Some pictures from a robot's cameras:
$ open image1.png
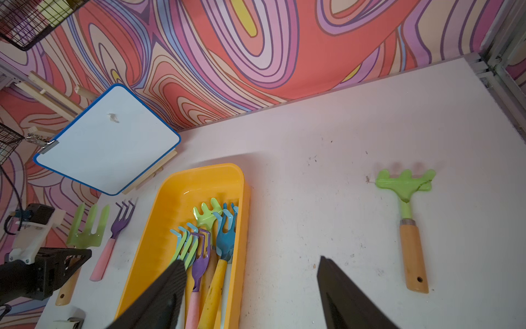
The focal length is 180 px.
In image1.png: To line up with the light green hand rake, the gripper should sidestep right.
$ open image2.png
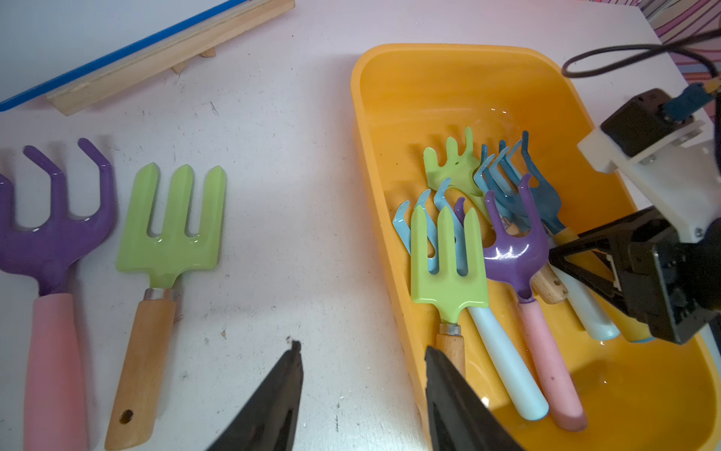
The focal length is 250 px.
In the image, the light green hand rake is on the left.
